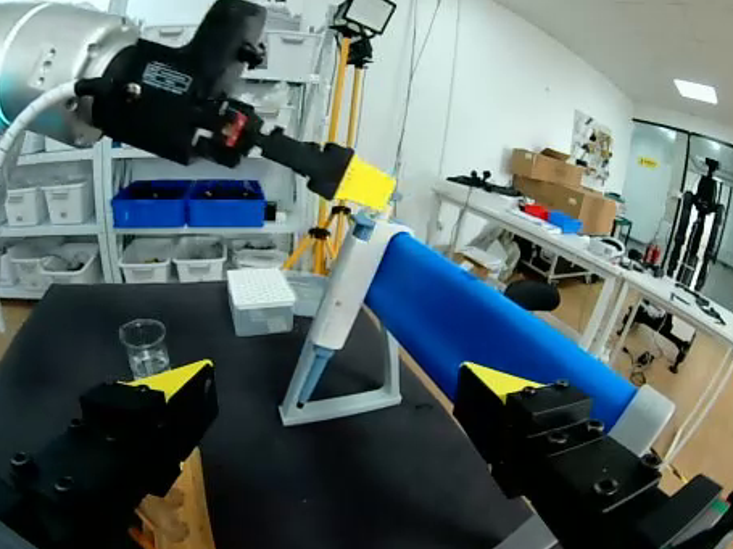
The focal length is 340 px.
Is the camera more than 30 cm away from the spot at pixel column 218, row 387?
Yes.
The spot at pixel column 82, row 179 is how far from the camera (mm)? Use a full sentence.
The spot at pixel column 82, row 179 has a depth from the camera of 1399 mm.
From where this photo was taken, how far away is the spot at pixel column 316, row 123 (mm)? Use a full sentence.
In camera coordinates, the spot at pixel column 316, row 123 has a depth of 1683 mm.
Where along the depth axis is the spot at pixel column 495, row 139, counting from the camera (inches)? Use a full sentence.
The distance between the lens and the spot at pixel column 495, row 139 is 113.9 in.
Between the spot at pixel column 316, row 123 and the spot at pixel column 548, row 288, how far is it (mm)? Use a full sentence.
The distance separating the spot at pixel column 548, row 288 and the spot at pixel column 316, row 123 is roughly 1443 mm.
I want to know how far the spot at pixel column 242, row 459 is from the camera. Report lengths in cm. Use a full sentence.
Seen from the camera, the spot at pixel column 242, row 459 lies at a depth of 32.8 cm.
